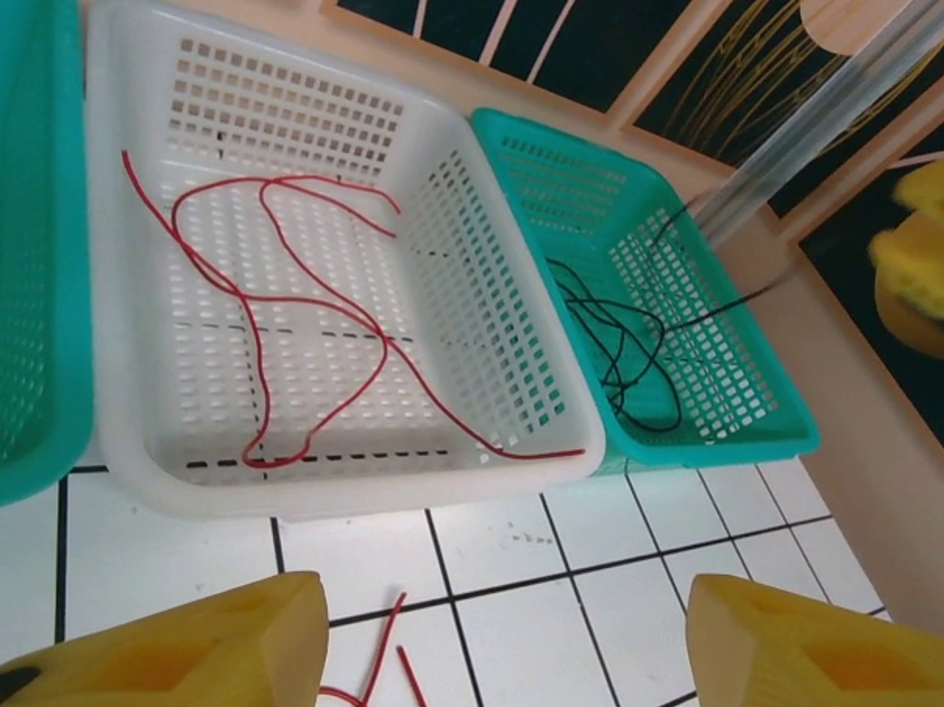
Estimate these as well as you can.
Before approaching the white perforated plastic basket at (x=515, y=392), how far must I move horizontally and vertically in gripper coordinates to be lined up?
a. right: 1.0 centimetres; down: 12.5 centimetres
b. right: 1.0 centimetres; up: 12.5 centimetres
a. right: 1.0 centimetres; down: 12.5 centimetres
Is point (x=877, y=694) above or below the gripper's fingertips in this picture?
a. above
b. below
b. below
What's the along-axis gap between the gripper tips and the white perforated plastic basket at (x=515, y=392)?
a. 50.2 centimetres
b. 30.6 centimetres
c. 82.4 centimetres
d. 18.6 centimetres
b. 30.6 centimetres
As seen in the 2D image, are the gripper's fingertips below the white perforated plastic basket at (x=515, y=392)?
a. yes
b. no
a. yes
